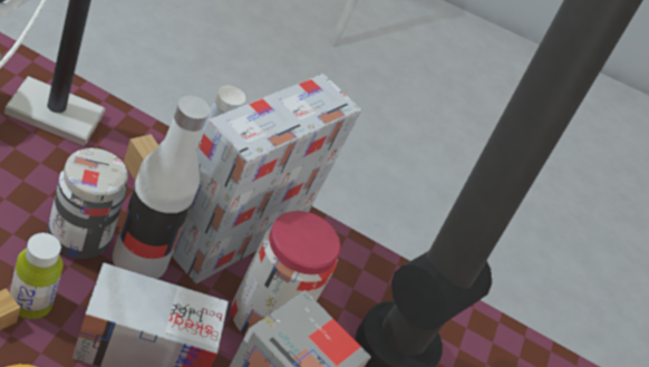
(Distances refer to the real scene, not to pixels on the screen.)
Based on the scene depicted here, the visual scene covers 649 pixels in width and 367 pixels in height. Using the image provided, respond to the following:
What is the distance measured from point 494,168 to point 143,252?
36.6 cm

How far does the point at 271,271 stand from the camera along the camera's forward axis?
3.060 feet

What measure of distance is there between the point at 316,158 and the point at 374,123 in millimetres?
1688

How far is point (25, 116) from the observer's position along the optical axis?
1.09 m

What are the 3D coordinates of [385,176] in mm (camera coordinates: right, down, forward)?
(161, -18, 2557)

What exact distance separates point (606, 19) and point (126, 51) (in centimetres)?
195.4

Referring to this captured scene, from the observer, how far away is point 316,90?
3.297 ft

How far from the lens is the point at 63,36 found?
3.384 ft

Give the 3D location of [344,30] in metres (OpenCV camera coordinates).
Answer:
(0.058, -0.454, 2.835)

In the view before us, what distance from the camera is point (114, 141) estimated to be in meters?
1.13

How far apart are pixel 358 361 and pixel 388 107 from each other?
6.570 ft

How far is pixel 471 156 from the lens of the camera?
274.5cm

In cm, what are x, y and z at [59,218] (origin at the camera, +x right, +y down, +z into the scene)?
(-26.9, 3.5, 96.1)

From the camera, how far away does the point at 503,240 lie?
8.371ft

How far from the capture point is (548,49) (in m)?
0.78

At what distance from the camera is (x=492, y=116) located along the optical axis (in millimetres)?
2914
